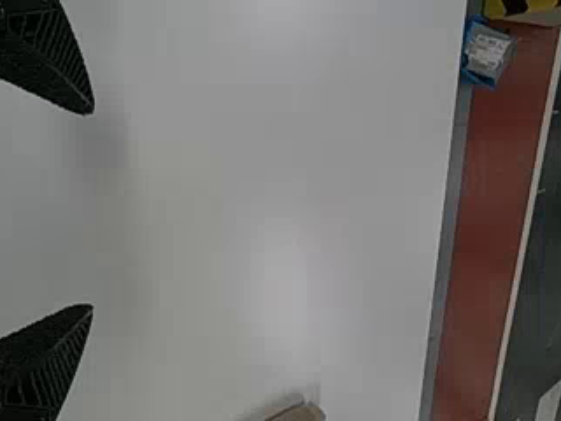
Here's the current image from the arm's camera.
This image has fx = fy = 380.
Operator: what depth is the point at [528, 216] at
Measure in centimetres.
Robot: The range from the camera to the point at [528, 216] is 270.8 centimetres.
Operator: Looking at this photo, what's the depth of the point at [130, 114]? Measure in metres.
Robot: The distance from the camera to the point at [130, 114] is 0.236 metres.
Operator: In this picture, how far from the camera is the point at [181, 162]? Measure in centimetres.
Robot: The estimated depth of the point at [181, 162] from the camera is 26.4 centimetres.
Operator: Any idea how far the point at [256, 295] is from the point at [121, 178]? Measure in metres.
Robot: A string stretched from the point at [256, 295] to the point at [121, 178] would measure 0.157 metres.
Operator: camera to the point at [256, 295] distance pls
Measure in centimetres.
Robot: Relative to the camera, the point at [256, 295] sits at a depth of 33.3 centimetres.
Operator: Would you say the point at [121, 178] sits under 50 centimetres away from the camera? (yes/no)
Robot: Yes.
